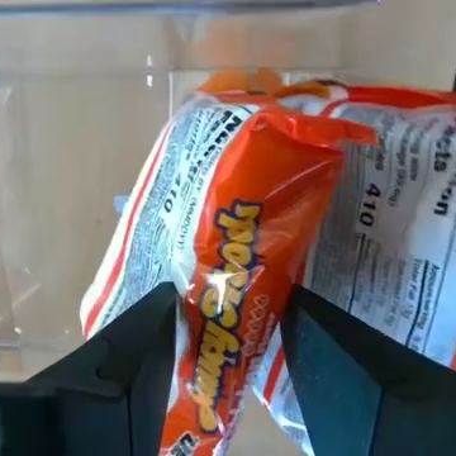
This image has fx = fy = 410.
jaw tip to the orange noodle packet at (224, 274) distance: 2.1 centimeters
